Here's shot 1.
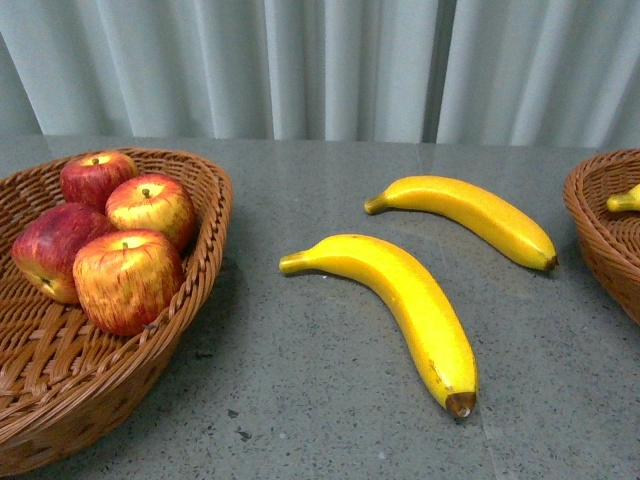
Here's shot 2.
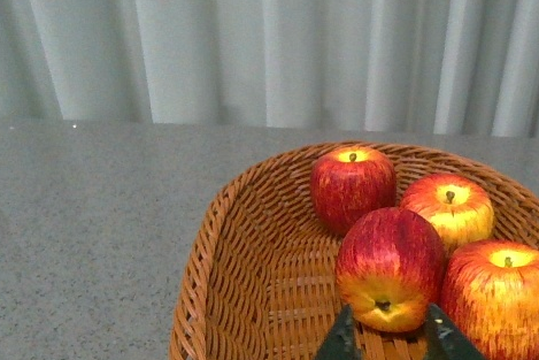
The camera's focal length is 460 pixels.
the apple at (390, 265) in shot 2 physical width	63 millimeters
